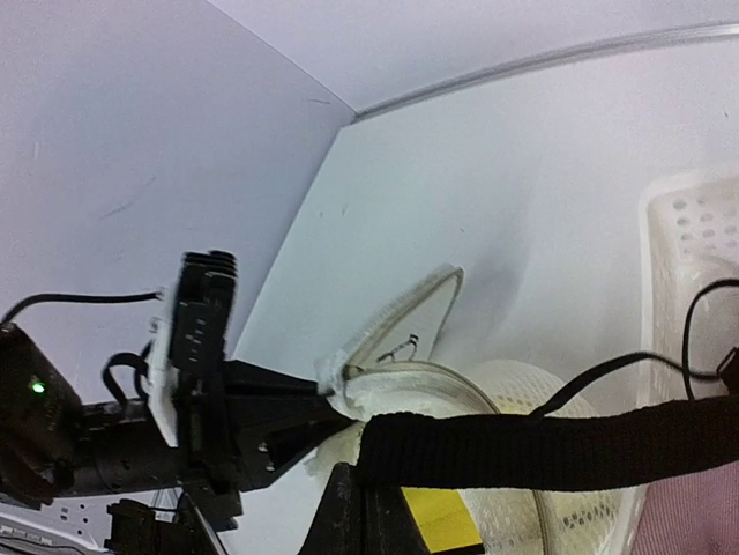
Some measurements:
Which is farther away in this picture, the point at (92, 168) or the point at (655, 128)? Format: JSON
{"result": "point at (92, 168)"}
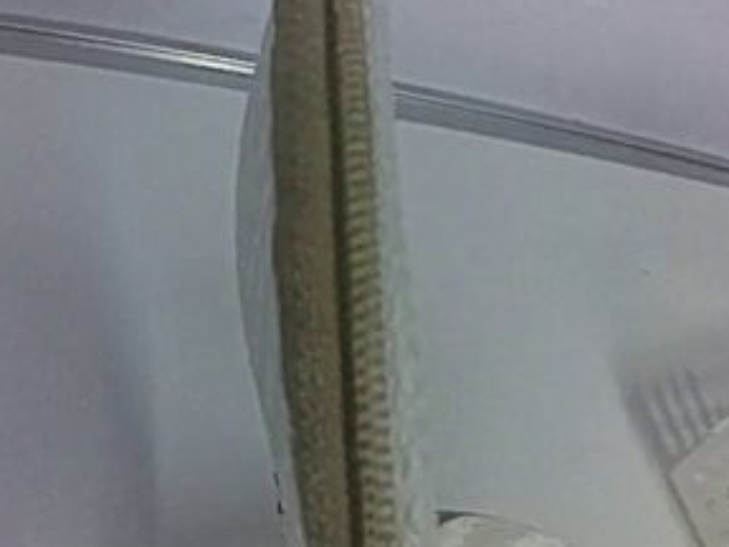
Which is farther away in this picture, the point at (507, 426) or the point at (317, 77)? Format: JSON
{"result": "point at (507, 426)"}
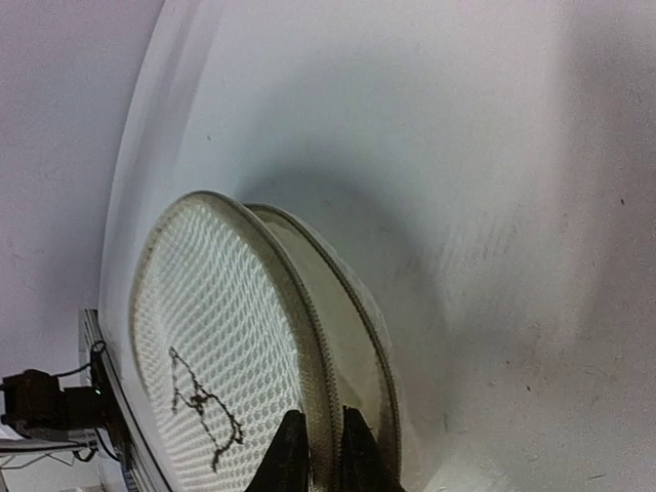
Which is farther away in this picture, the point at (227, 408) or the point at (168, 126)? Format: JSON
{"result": "point at (168, 126)"}
